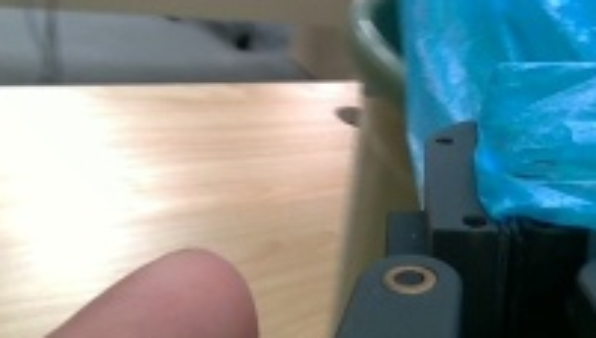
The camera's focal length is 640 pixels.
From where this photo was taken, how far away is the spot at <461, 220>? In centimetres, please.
8.1 centimetres
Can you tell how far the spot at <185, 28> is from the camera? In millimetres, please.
2744 millimetres
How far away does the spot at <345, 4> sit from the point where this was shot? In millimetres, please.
2037 millimetres
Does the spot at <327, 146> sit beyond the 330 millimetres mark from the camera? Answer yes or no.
yes
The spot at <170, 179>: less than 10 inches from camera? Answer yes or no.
no
